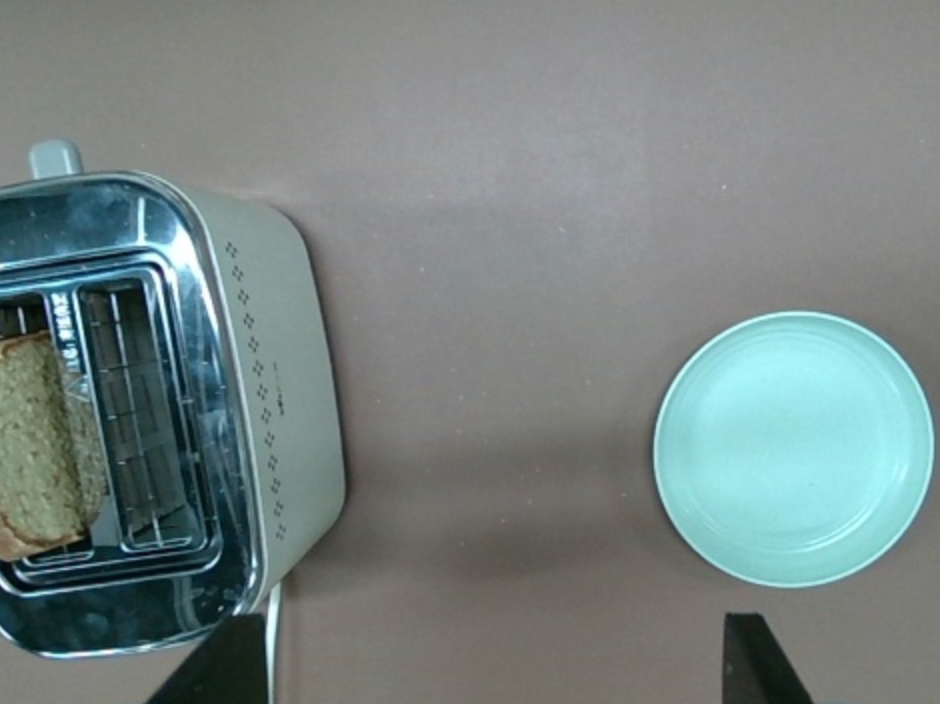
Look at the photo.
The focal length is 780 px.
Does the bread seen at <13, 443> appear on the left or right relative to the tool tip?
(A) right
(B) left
(B)
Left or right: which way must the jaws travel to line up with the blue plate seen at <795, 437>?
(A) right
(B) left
(A)
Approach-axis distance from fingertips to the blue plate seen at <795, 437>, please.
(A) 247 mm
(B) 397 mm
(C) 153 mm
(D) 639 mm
(B)
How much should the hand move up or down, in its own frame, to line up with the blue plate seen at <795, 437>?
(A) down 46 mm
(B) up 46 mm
(A)
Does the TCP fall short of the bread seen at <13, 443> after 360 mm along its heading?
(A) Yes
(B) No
(B)
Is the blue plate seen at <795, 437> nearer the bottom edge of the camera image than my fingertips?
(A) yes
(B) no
(B)
